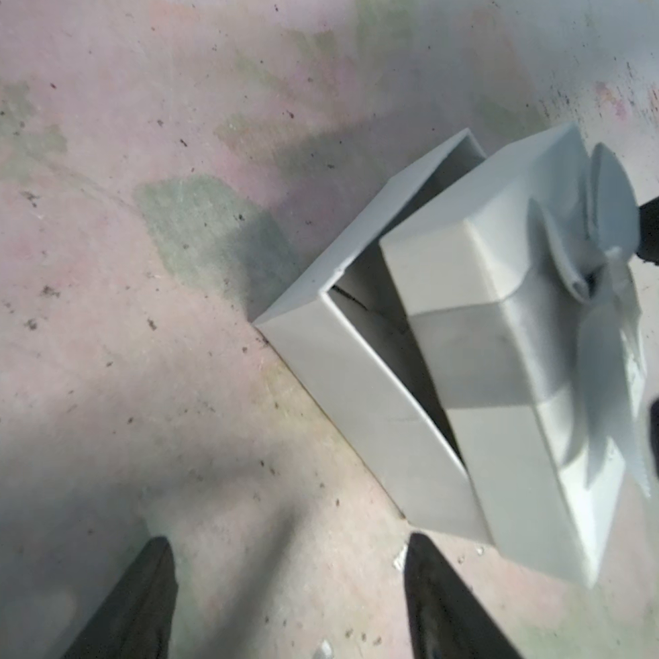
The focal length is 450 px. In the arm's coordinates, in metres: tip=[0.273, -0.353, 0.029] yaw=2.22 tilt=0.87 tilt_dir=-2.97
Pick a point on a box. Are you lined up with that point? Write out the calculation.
Box: at (459, 384)
Spot straight below the gripper: (262, 530)
Offset right in the picture ≈ 0.025 m
Offset up in the picture ≈ 0.029 m
Picture right, in the arm's axes = (cos(yaw), sin(yaw)) = (cos(2.22), sin(2.22)) = (-0.605, 0.797)
Picture up, in the arm's axes = (-sin(yaw), cos(yaw)) = (-0.797, -0.605)
Move = offset right × picture right + offset up × picture up = 0.025 × (-0.605, 0.797) + 0.029 × (-0.797, -0.605) = (-0.038, 0.002) m
New position = tip + move = (0.273, -0.353) + (-0.038, 0.002) = (0.235, -0.351) m
Distance to move = √((-0.038)² + 0.002²) = 0.038 m
Lined up (within 0.02 m)? 0.038 ≥ 0.02, so no
